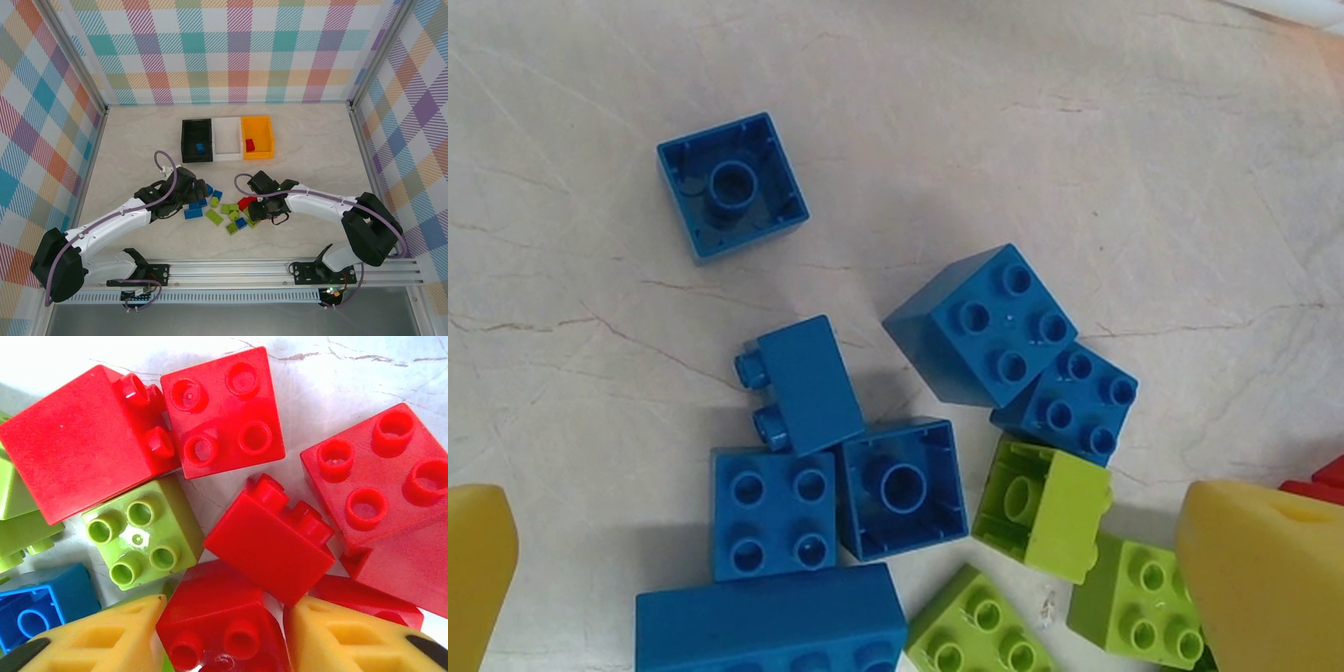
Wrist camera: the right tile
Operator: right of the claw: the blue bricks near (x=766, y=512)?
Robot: nope
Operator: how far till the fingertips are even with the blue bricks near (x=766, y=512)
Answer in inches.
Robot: 2.2 inches
